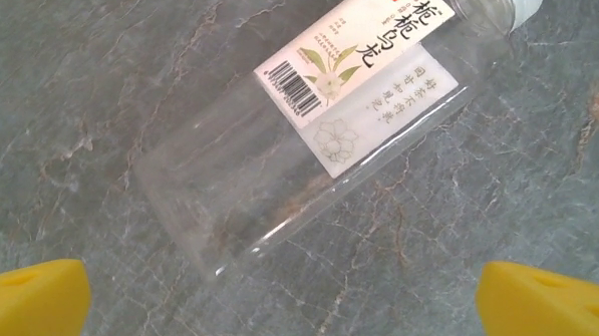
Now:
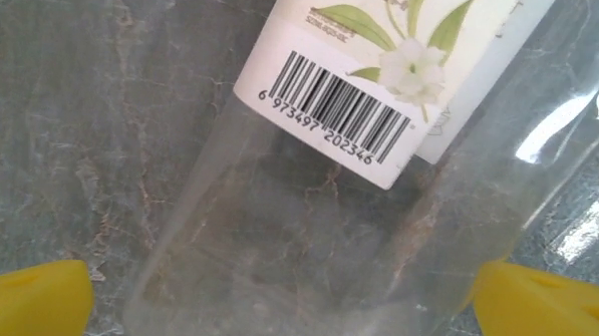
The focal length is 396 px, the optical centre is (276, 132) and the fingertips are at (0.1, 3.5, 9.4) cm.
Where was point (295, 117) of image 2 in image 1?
[275, 86]
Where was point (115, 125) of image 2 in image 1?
[167, 66]
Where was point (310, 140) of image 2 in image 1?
[277, 97]
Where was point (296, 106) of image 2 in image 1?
[277, 81]
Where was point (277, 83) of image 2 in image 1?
[274, 70]
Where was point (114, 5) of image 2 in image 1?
[210, 10]
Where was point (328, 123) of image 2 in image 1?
[288, 92]
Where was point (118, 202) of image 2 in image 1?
[136, 107]
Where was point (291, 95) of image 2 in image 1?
[277, 76]
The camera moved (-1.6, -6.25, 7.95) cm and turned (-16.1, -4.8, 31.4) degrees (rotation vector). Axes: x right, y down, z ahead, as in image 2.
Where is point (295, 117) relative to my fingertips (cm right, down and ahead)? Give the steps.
Match in image 1: (275, 86)
Lens distortion: small
Without the rotation = (275, 86) rotated by (16.1, 4.8, -31.4) degrees = (251, -29)
Shift in y = -29 − 117 = -146 px
Pixels from centre = -29 − 132 = -161 px
Depth = (focal length × move down − pixels from centre × move ahead) / shift = (396 × (-6.25) − (-161) × 7.95) / (-146) = (-2475 − (-1279.95)) / (-146) = -1195.05 / (-146) = 8.2 cm
Right of the camera = (x − centre x) × depth / focal length = (295 − 276) × 8.2 / 396 = 0.4 cm
Down from the camera = (y − centre y) × depth / focal length = (117 − 132) × 8.2 / 396 = -0.3 cm
From the fingertips = (right, down, depth) − fingertips = (0.4, -0.3, 8.2) − (0.1, 3.5, 9.4) = (0.3, -3.8, -1.2) cm
Between the fingers? no
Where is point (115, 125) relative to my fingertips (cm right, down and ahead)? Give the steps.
Match in image 1: (167, 66)
Lens distortion: small
Without the rotation = (167, 66) rotated by (16.1, 4.8, -31.4) degrees = (145, 15)
Shift in y = 15 − 125 = -110 px
Pixels from centre = 15 − 132 = -117 px
Depth = (focal length × move down − pixels from centre × move ahead) / shift = (396 × (-6.25) − (-117) × 7.95) / (-110) = (-2475 − (-930.15)) / (-110) = -1544.85 / (-110) = 14.0 cm
Right of the camera = (x − centre x) × depth / focal length = (115 − 276) × 14.0 / 396 = -5.7 cm
Down from the camera = (y − centre y) × depth / focal length = (125 − 132) × 14.0 / 396 = -0.2 cm
From the fingertips = (right, down, depth) − fingertips = (-5.7, -0.2, 14.0) − (0.1, 3.5, 9.4) = (-5.8, -3.7, 4.6) cm
Between the fingers? no
